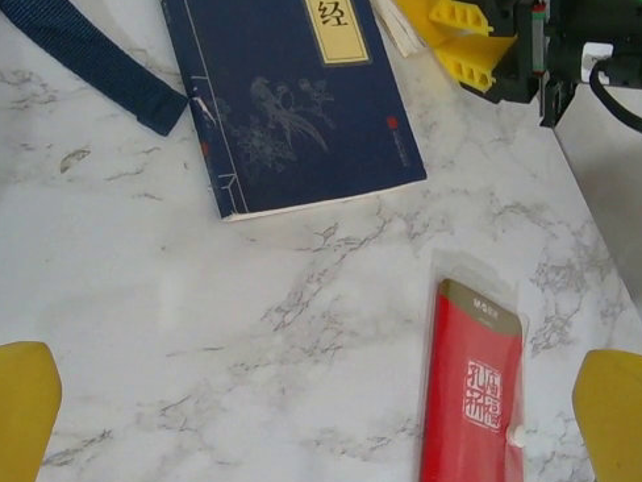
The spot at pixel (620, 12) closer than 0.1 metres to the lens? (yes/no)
no
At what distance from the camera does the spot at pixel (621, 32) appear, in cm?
28.1
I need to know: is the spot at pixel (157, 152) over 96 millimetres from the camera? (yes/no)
yes
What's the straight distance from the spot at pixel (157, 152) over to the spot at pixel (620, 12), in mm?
263
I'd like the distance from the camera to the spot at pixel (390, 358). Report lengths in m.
0.281
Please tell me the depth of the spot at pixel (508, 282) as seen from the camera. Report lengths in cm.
36.8
